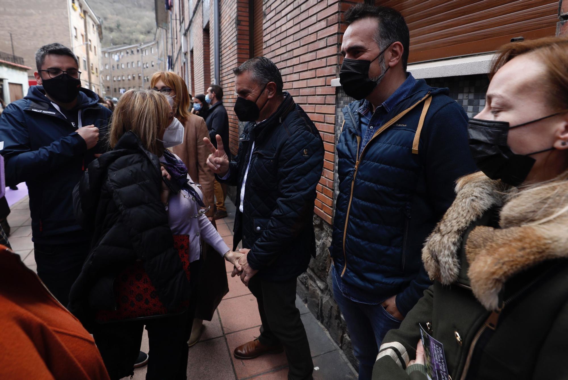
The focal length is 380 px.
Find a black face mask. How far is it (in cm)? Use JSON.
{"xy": [499, 150], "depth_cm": 70.3}
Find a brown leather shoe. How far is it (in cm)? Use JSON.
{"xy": [255, 349], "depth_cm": 168.5}
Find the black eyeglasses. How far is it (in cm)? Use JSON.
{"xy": [61, 71], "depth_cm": 148.3}
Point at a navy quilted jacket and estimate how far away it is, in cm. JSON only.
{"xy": [396, 194], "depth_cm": 103.0}
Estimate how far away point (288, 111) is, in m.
1.369
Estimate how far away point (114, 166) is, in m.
1.082
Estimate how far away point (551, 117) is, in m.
0.646
